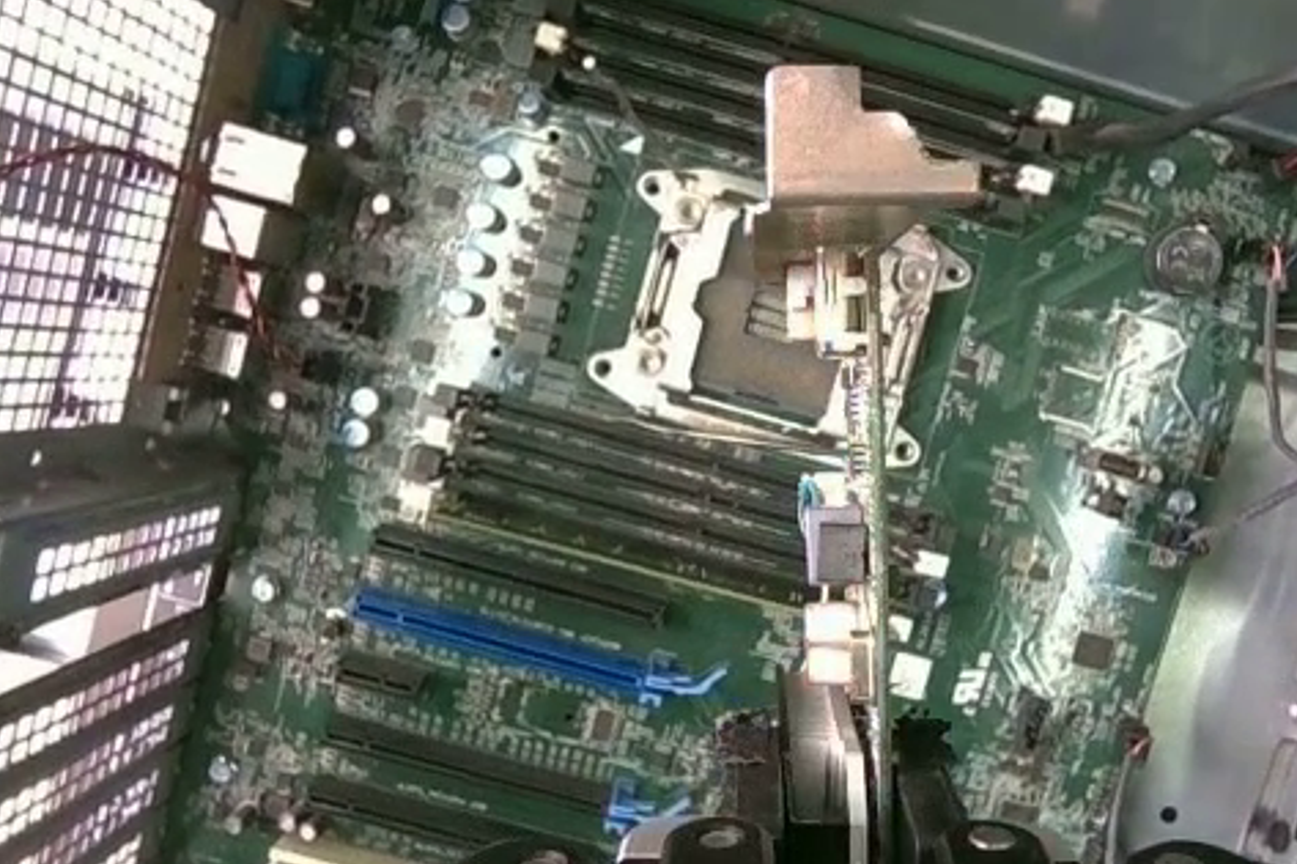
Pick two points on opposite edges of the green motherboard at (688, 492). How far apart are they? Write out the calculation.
Actual size ≈ 29.2 cm
Endpoints: (237, 387), (1175, 605)
Apparent size = sqrt((1175 - 237)^2 + (605 - 387)^2) = 963 px
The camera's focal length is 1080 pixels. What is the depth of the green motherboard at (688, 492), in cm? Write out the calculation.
Distance from the camera = focal length * actual size / apparent size = 1080 * 29.2 / 963 = 32.7 cm
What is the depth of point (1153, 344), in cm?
32.8
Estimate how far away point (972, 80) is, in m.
0.32
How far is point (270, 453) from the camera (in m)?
0.33
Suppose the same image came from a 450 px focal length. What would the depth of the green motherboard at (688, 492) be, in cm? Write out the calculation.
Distance from the camera = focal length * actual size / apparent size = 450 * 29.2 / 963 = 13.6 cm
